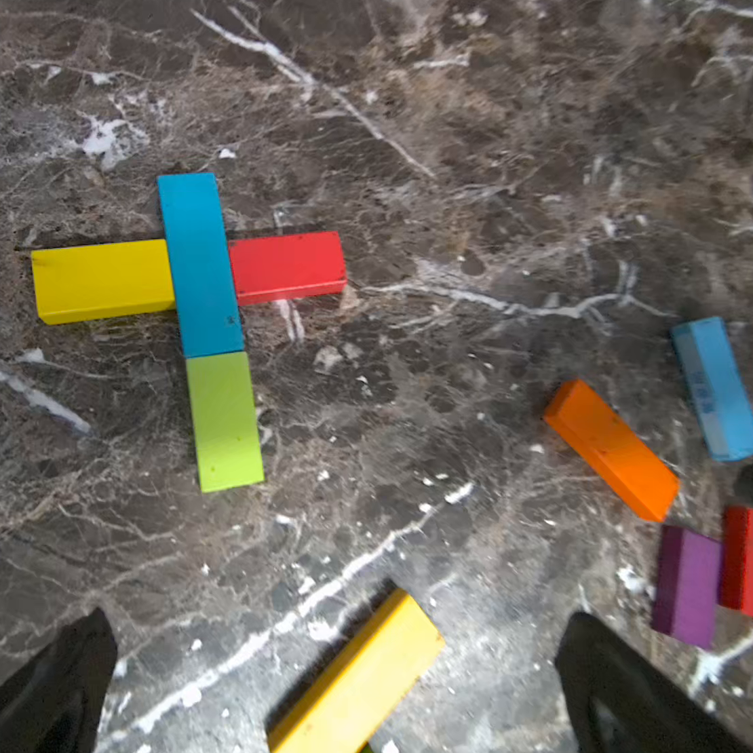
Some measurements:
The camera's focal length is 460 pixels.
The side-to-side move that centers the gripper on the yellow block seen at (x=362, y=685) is 0.017 metres to the right.
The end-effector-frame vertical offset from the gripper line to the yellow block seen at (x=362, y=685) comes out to 0.129 metres down.
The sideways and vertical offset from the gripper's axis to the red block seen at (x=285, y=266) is 0.021 metres to the left and 0.027 metres up.
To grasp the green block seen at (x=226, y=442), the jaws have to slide left.
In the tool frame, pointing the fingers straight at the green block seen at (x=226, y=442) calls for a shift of 0.048 metres to the left and 0.037 metres down.
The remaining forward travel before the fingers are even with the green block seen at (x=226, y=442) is 0.118 metres.
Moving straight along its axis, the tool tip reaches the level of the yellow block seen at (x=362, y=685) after 0.067 metres.
